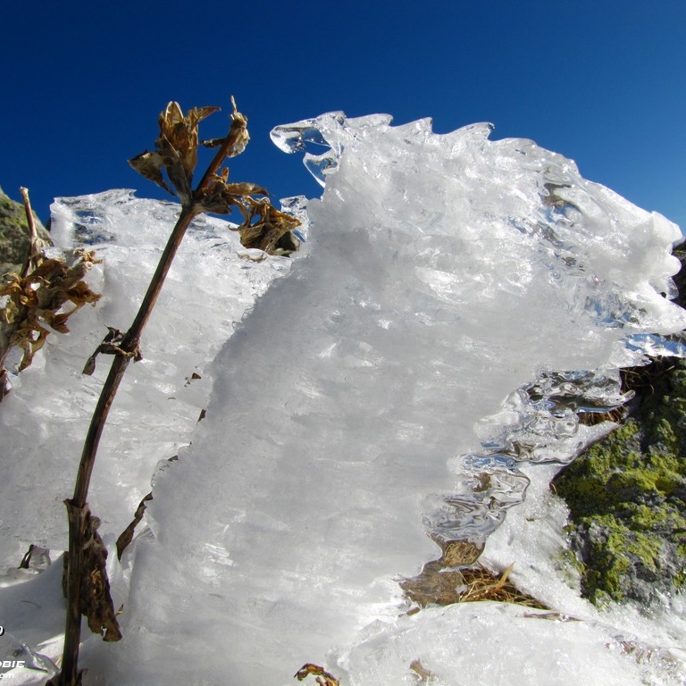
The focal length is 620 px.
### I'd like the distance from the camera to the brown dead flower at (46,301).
Approx. 0.530 m

